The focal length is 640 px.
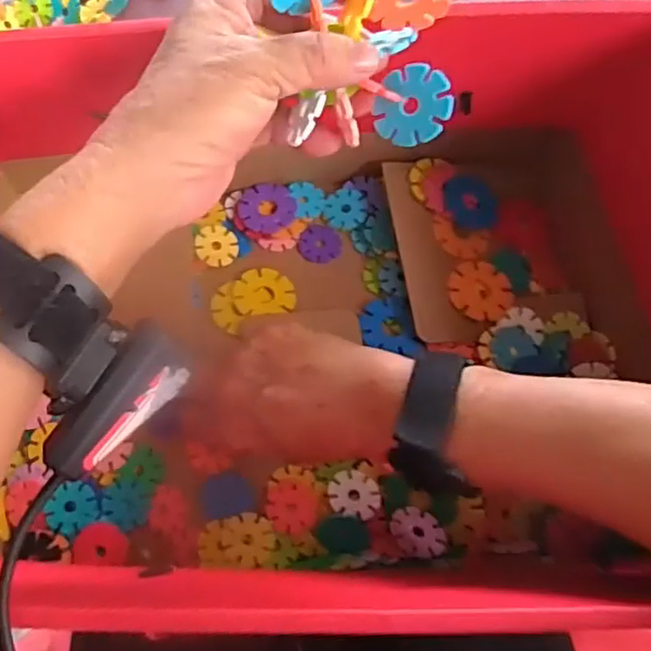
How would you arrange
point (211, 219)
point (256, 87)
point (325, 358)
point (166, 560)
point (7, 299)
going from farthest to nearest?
point (211, 219), point (166, 560), point (325, 358), point (256, 87), point (7, 299)

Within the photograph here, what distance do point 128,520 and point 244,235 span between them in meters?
0.210

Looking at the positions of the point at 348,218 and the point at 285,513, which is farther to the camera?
the point at 348,218

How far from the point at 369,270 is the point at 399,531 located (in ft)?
0.570

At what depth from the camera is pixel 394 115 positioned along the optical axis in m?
0.272

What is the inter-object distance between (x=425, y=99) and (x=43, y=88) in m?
0.226

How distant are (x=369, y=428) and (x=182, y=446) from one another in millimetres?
144

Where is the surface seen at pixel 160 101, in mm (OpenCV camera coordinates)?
(-59, -80, 215)

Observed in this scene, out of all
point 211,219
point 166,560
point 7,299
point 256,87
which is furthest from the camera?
point 211,219

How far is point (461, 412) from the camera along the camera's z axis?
29.8cm

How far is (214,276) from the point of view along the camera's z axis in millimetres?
449

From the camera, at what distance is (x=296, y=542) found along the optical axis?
1.328 ft

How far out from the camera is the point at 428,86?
264mm

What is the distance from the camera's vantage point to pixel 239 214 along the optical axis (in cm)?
46.5

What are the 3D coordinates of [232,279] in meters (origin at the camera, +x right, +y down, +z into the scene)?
(-0.069, -0.034, 0.453)

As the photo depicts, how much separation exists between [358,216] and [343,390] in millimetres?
191

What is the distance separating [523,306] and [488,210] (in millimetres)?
73

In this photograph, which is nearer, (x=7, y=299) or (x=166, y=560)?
(x=7, y=299)

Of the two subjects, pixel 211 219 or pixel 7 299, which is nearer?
pixel 7 299

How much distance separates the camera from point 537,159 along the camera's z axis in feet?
1.634

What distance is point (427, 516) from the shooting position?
0.410 metres

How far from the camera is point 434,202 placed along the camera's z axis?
0.466 m

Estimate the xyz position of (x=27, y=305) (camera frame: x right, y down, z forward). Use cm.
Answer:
(-9.9, -0.7, 19.7)
